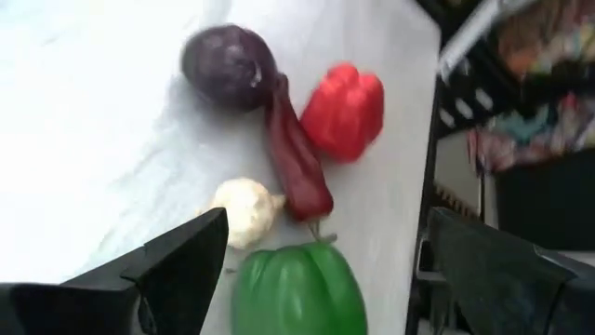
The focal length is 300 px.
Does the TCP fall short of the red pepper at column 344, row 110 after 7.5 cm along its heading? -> Yes.
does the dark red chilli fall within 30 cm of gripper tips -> Yes.
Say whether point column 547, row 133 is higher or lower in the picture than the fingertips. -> Higher.
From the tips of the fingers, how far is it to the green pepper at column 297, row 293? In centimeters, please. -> 6.7 cm.
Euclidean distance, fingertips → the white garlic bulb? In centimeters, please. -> 8.7 cm.
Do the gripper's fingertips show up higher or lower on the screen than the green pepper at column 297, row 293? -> Higher.
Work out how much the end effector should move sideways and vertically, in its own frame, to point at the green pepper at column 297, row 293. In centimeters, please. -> 1.2 cm left; 5.9 cm down.
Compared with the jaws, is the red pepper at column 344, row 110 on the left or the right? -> Right.
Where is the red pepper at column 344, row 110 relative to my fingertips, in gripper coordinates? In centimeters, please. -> 2.2 cm right; 2.1 cm up; 13.1 cm forward.
